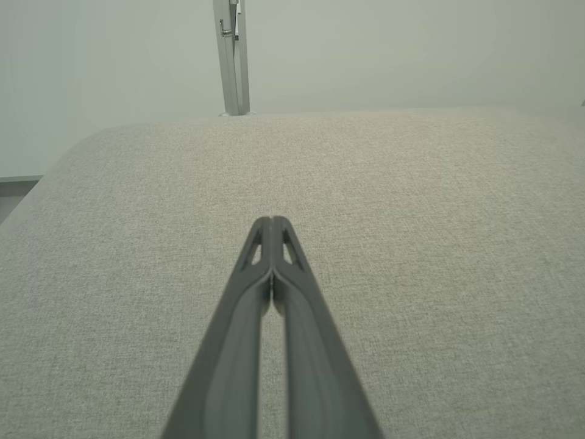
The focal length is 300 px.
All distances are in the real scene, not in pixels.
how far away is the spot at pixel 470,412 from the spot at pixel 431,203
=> Roughly 16.4cm.
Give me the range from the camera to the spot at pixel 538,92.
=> Roughly 80.6cm.
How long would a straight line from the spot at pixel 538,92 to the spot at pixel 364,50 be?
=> Roughly 49.8cm.
